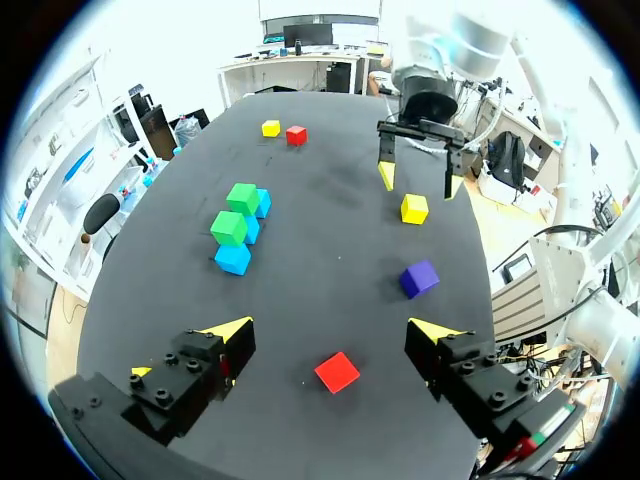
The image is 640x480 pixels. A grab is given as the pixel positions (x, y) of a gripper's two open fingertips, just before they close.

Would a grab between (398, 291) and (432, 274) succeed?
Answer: Yes

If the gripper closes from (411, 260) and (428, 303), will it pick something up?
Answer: Yes

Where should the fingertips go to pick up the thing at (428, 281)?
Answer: [[401, 264], [430, 302]]

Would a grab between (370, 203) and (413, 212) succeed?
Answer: No

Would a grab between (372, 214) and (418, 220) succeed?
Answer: No

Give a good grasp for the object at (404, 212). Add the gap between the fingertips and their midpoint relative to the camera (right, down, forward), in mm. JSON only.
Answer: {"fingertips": [[389, 208], [431, 217]], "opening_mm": 67, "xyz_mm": [120, -47, 291]}

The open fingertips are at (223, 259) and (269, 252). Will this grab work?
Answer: No

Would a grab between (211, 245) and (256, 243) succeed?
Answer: Yes

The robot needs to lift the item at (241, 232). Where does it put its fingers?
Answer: [[213, 242], [251, 247]]

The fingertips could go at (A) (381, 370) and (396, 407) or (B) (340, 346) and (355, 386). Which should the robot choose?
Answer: B

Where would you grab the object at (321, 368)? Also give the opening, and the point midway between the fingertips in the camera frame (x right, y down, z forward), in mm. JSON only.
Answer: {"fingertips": [[314, 386], [357, 356]], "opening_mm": 53, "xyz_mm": [7, 126, 181]}

